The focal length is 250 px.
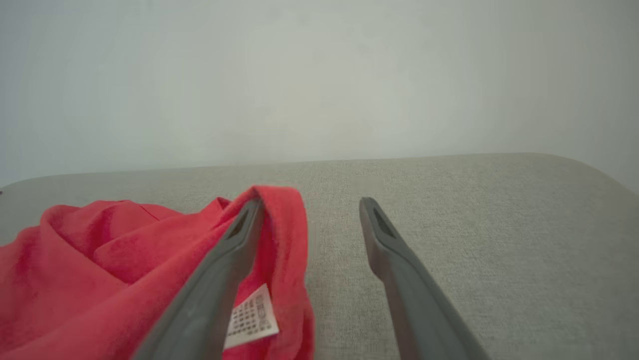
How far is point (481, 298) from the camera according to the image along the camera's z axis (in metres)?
0.160

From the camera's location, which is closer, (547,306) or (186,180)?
(547,306)

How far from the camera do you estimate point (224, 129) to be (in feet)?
1.658

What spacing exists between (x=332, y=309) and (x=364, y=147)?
38.2cm

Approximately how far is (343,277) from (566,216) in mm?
218

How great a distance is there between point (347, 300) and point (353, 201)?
11.7cm

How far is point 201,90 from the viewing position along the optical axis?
467mm

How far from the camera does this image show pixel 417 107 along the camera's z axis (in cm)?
43.9

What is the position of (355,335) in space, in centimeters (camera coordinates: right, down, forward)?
(2.1, 8.5, 15.0)

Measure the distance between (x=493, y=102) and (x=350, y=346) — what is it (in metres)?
0.472

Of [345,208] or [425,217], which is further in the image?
[345,208]

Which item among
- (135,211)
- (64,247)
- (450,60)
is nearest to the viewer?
(64,247)

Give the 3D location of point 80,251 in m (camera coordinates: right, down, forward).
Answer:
(-0.203, 0.044, 0.194)

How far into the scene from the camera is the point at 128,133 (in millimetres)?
535

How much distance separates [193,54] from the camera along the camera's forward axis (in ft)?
1.416

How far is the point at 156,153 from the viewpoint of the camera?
1.819 ft

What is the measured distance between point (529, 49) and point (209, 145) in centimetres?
60.8

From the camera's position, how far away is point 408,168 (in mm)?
319

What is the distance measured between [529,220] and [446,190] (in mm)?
78

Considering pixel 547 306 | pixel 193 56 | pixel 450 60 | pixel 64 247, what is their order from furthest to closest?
pixel 193 56
pixel 450 60
pixel 64 247
pixel 547 306

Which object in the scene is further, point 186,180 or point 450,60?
point 450,60

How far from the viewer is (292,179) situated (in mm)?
319

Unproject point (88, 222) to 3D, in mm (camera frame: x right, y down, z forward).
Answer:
(-219, 21, 218)
